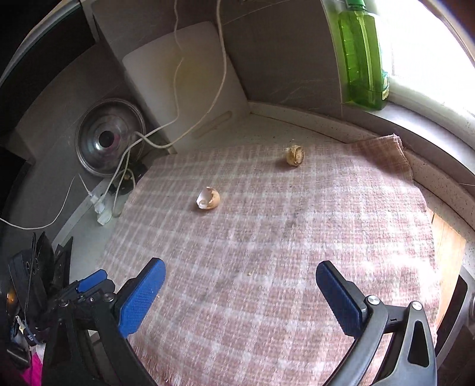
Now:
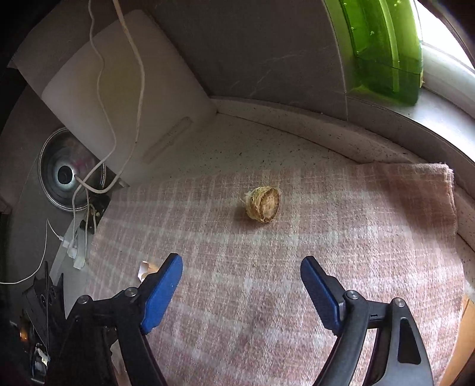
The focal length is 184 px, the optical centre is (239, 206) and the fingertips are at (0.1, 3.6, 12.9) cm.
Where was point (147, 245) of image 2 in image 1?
[201, 186]
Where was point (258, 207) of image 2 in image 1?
[294, 154]
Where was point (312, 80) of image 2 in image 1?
[324, 95]
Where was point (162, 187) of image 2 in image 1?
[214, 152]
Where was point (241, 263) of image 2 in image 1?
[282, 186]
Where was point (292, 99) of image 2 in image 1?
[310, 107]
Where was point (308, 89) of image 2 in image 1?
[321, 100]
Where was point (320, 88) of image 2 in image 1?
[328, 100]
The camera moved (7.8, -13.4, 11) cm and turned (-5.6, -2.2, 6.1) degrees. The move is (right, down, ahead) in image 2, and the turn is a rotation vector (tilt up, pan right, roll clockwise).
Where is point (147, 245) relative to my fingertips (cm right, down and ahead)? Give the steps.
In image 1: (201, 186)
Lens distortion: too large to triangulate
Depth by eye ≈ 27.0 cm
Right of the camera ≈ -15.1 cm
Down from the camera ≈ 6.4 cm
Offset = (right, down, depth) − fingertips = (-15.1, 6.4, 27.0) − (0.1, 3.6, 12.9) = (-15.2, 2.8, 14.1) cm
Between the fingers? no
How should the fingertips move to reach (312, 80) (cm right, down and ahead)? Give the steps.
In image 1: (324, 95)
Lens distortion: too large to triangulate
Depth by eye ≈ 16.9 cm
Right of the camera ≈ 8.7 cm
Down from the camera ≈ -15.0 cm
Offset = (right, down, depth) − fingertips = (8.7, -15.0, 16.9) − (0.1, 3.6, 12.9) = (8.6, -18.6, 4.0) cm
Between the fingers? no
